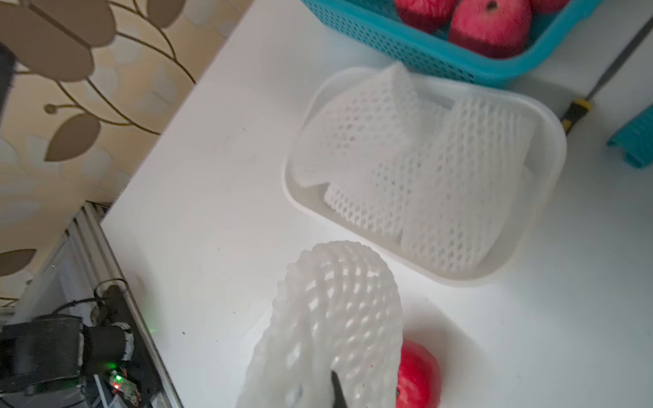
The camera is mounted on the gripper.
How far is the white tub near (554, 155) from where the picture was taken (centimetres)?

Approximately 24.2 centimetres

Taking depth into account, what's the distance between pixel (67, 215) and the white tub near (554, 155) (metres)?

Approximately 0.806 metres

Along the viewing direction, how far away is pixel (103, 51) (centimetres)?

Approximately 50.0 centimetres

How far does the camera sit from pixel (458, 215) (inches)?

Approximately 10.2 inches

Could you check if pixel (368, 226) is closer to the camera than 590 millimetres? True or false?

True

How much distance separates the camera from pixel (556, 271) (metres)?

Approximately 0.267 metres

